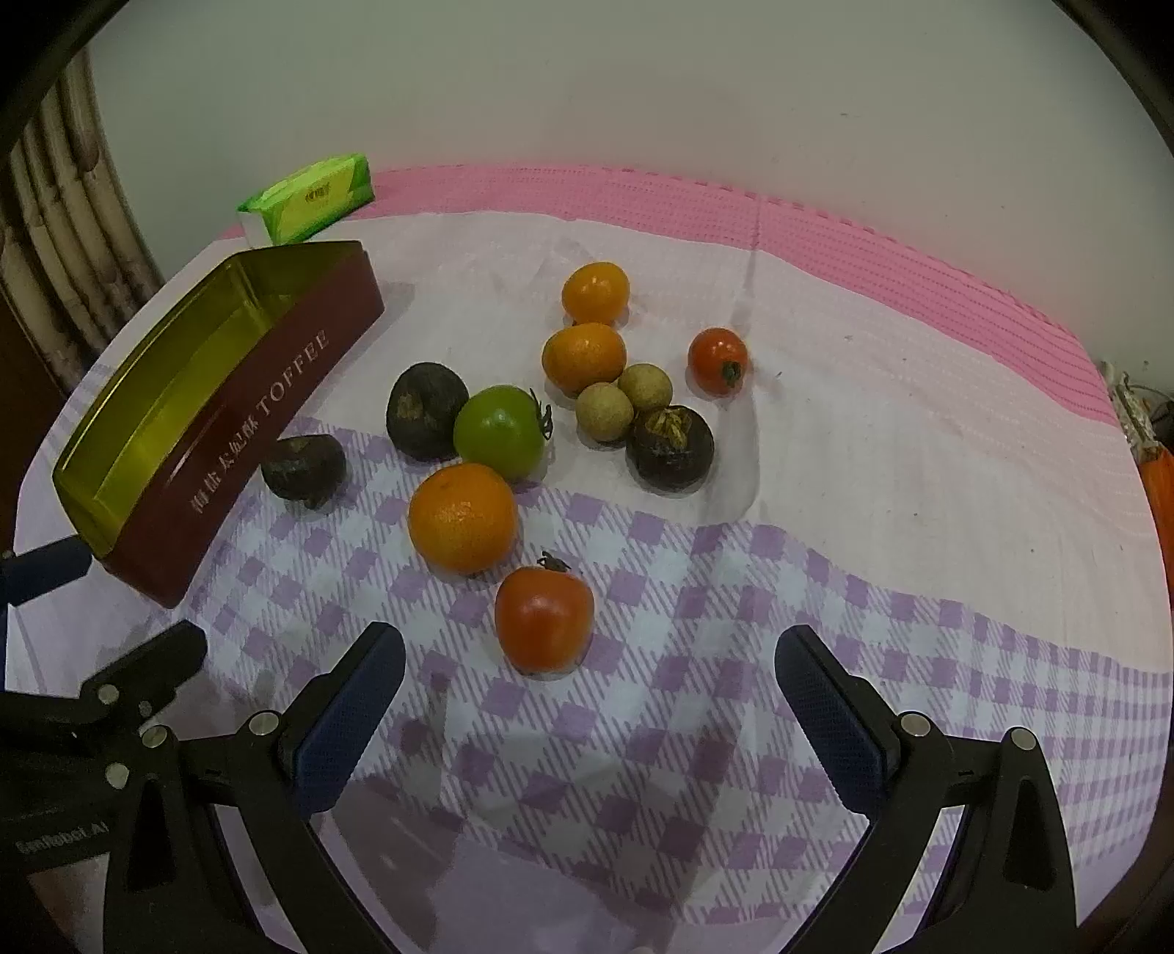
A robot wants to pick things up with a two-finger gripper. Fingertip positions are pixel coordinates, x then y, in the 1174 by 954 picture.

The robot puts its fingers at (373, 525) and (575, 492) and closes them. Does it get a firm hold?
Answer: Yes

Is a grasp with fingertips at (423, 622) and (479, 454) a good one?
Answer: Yes

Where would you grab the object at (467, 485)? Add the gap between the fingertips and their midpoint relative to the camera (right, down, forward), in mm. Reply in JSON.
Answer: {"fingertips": [[398, 572], [542, 497]], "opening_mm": 62, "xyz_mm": [-44, 14, 166]}

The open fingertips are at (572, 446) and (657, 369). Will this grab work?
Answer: Yes

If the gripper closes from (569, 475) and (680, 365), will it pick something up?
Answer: No

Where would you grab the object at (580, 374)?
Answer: [[575, 454], [671, 374]]

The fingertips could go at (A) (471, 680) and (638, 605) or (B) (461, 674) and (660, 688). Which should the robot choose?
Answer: A

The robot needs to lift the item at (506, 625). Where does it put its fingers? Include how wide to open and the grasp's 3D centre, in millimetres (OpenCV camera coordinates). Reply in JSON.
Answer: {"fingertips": [[473, 649], [621, 598]], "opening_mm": 54, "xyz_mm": [-14, 44, 150]}

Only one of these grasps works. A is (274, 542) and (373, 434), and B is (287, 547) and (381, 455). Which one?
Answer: A

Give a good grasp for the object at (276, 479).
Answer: [[271, 524], [362, 437]]

